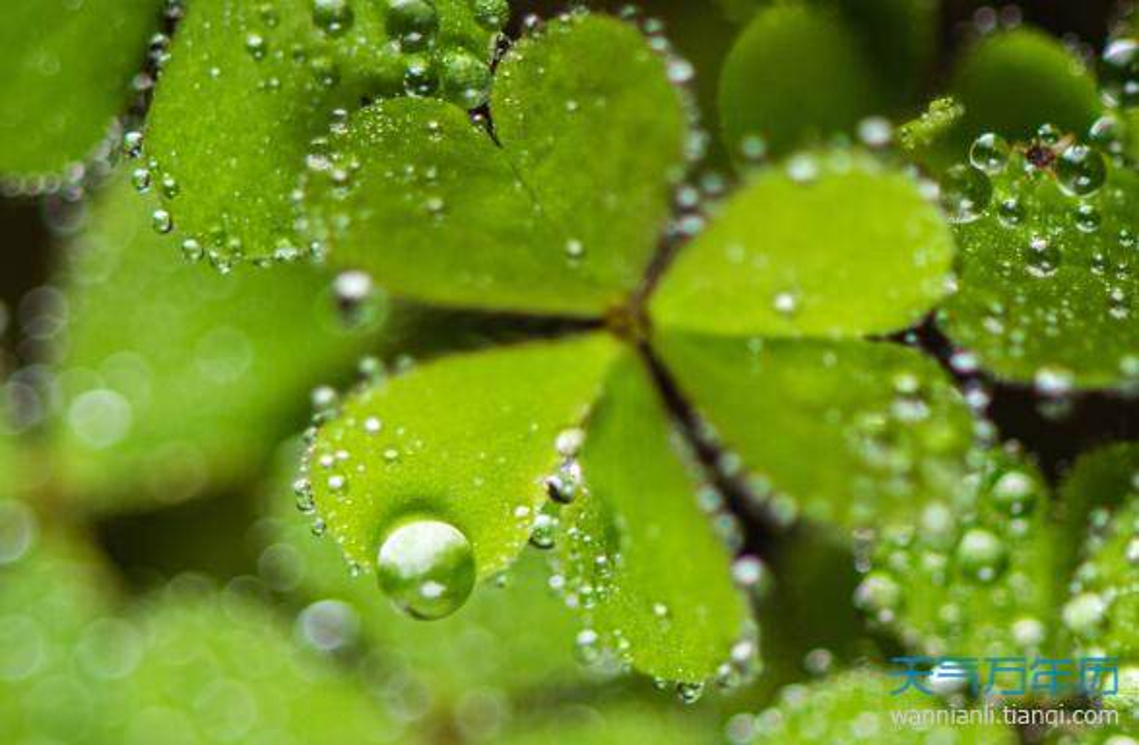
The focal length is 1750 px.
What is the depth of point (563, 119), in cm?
5.2
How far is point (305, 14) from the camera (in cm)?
5.3
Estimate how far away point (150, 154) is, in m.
0.053
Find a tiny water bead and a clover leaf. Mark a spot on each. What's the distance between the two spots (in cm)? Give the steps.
Tiny water bead: pixel (427, 569), depth ~ 5.0 cm
Clover leaf: pixel (596, 388), depth ~ 5.5 cm
Gap in the image plane ~ 0.7 cm
Depth gap = 5.5 - 5.0 = 0.5 cm
Total distance = sqrt(gap in the image plane**2 + depth gap**2) = sqrt(0.7**2 + 0.5**2) = 0.9 cm
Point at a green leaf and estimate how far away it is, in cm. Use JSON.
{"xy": [515, 183], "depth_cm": 5.3}
